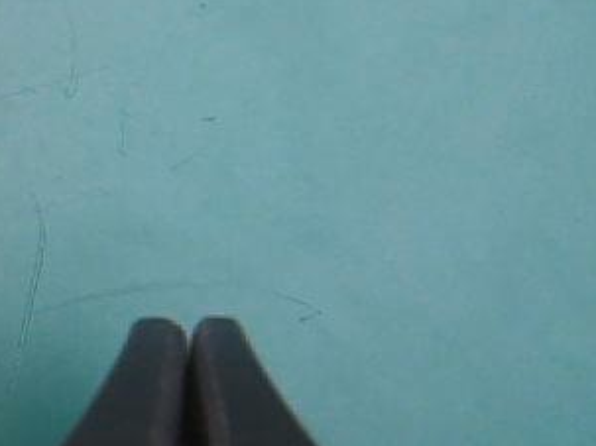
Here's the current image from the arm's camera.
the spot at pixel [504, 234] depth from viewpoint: 0.303 metres
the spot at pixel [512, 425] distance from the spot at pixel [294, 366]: 0.065 metres
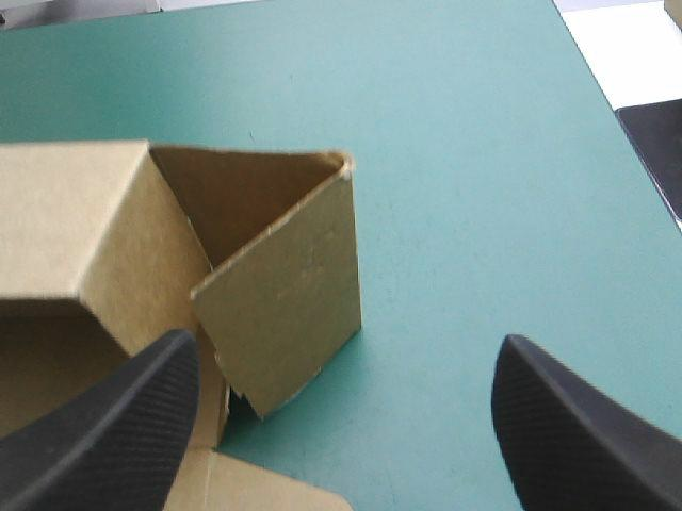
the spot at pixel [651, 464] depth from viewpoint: 0.071 metres
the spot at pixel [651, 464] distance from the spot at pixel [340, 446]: 0.308 metres
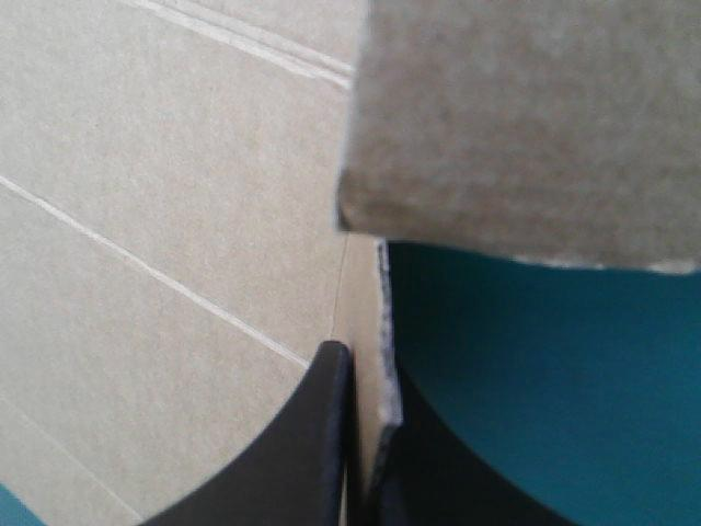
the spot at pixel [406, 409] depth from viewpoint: 0.089 metres
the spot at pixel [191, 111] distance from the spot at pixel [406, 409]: 0.120 metres
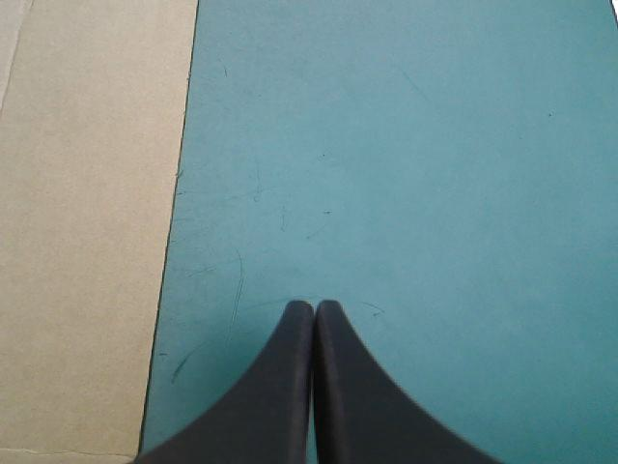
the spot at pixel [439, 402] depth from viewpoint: 0.260 metres
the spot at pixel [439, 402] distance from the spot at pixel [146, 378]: 0.156 metres
